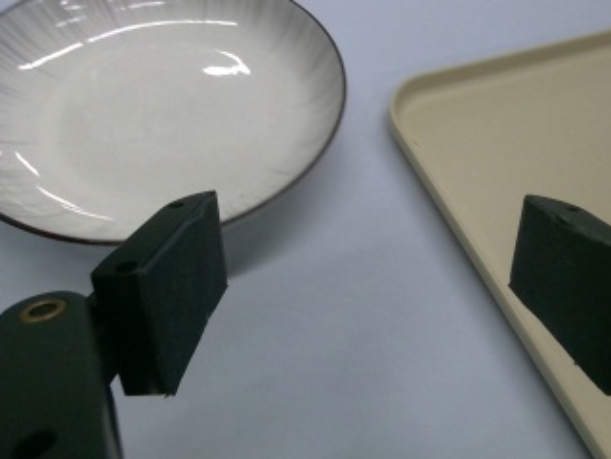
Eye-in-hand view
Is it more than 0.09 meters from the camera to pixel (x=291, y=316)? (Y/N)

Y

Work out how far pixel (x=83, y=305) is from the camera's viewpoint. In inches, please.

2.9 inches

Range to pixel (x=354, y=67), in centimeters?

25.4 centimeters

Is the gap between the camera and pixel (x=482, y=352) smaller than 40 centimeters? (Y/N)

Y

